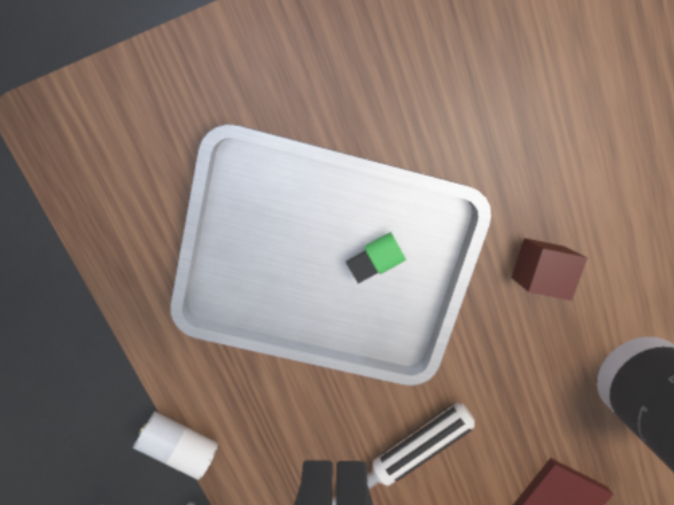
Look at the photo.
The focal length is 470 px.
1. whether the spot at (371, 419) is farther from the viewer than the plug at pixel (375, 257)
yes
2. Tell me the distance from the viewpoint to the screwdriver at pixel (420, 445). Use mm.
324 mm
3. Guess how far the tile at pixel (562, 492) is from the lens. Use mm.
349 mm
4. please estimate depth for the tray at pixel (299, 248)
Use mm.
300 mm
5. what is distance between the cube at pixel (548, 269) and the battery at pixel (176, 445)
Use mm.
265 mm
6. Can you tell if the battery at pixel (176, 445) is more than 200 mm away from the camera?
yes
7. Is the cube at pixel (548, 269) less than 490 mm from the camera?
yes
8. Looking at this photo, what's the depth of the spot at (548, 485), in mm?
347 mm
